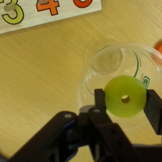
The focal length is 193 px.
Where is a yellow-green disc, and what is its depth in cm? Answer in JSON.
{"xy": [115, 95], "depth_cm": 16.6}
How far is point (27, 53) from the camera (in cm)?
27.6
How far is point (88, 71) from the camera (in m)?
0.293
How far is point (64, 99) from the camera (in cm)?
31.0
